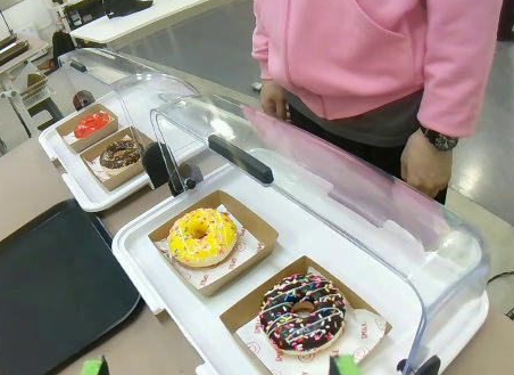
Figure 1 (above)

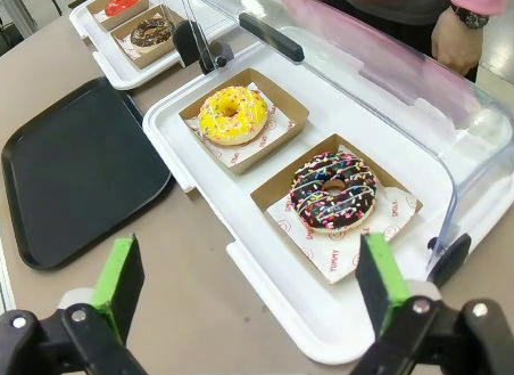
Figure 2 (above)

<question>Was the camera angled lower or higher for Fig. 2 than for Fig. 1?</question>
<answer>lower</answer>
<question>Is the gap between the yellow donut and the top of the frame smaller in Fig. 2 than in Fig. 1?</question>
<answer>yes</answer>
